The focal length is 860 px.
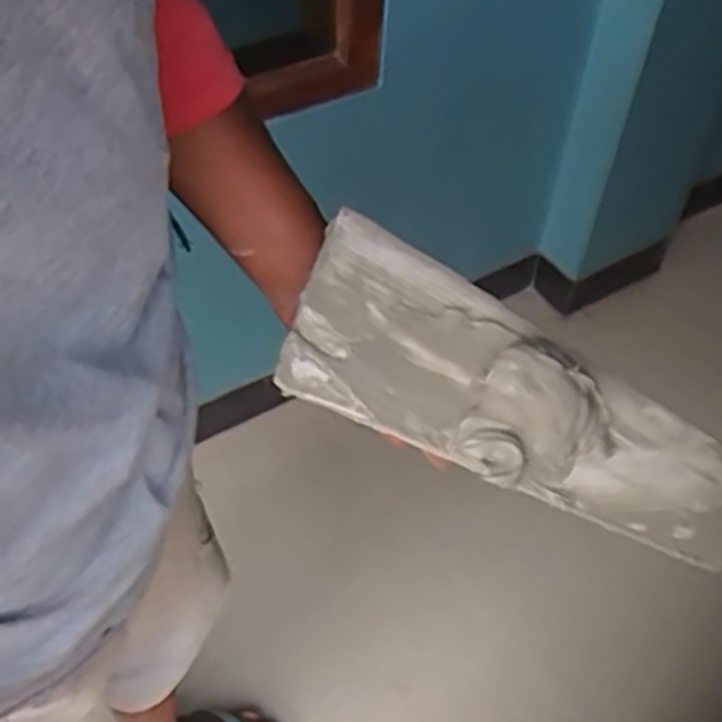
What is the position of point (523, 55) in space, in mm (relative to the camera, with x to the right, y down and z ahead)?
(281, -528, 1490)

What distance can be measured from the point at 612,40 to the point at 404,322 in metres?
1.317

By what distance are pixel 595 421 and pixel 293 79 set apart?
894 millimetres

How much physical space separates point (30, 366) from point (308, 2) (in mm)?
1093

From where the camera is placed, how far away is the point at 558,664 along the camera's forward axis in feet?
4.488

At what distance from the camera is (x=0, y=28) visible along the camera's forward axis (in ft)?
0.786

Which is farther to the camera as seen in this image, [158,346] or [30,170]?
[158,346]

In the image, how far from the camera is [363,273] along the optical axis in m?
0.471

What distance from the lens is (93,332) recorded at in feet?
1.145

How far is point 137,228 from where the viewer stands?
0.333m

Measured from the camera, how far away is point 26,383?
0.309 metres

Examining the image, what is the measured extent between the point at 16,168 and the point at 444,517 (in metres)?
1.293

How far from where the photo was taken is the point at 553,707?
1328 millimetres

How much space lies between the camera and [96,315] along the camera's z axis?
34.4 cm

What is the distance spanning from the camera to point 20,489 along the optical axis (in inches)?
12.29

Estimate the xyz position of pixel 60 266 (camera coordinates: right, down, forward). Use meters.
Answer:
(-0.106, -0.033, 0.300)

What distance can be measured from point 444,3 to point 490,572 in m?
1.025

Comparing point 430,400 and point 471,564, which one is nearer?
point 430,400

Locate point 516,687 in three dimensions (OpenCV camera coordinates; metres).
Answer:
(0.243, 0.510, 1.344)

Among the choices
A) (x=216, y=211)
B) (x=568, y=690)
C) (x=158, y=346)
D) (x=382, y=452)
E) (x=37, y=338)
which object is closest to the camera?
(x=37, y=338)

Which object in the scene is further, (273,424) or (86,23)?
(273,424)

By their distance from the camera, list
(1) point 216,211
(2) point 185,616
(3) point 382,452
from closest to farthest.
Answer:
(1) point 216,211, (2) point 185,616, (3) point 382,452

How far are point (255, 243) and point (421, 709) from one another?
3.312ft
